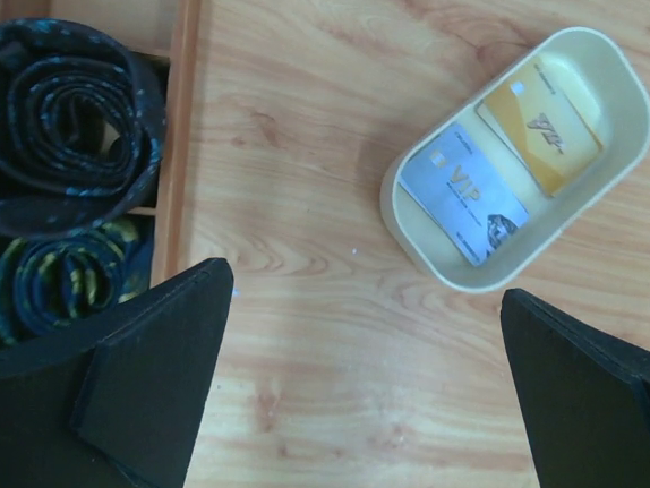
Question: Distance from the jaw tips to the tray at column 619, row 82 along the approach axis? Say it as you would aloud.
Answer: Twenty-one centimetres

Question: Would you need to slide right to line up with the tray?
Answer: Yep

